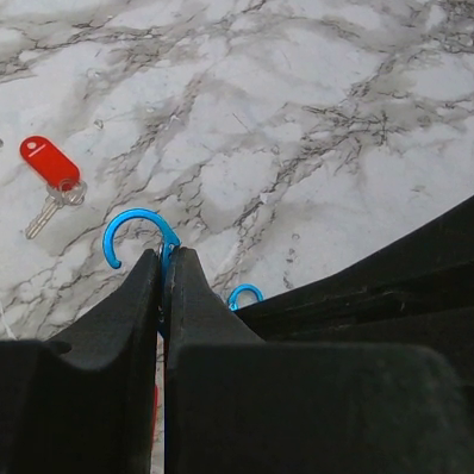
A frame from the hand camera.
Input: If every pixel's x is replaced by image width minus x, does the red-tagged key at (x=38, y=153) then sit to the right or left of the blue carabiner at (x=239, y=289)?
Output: right
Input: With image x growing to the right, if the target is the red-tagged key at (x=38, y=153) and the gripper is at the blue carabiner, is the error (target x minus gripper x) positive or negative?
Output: negative
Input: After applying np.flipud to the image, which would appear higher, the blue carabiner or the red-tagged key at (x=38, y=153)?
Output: the blue carabiner
